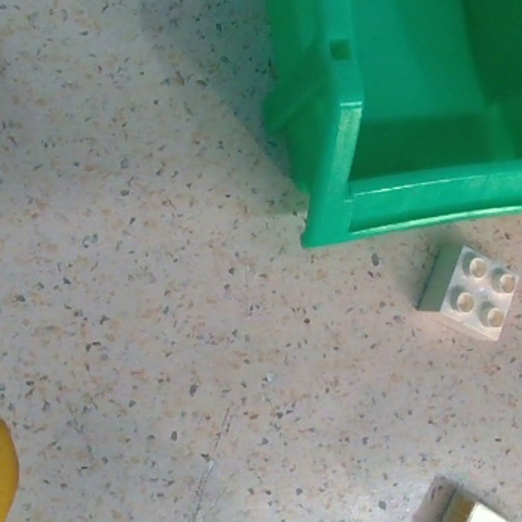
You're trying to reach the green container located at column 455, row 55. Move left or right? Answer: right
Left or right of the gripper: the cream-white studded plastic brick? Answer: right
If we only count the gripper's forward direction, how far is the green container located at column 455, row 55 from the fingertips? Measure in cm. Answer: 22.0
What's the depth to the cream-white studded plastic brick? Measure in cm. Answer: 24.8
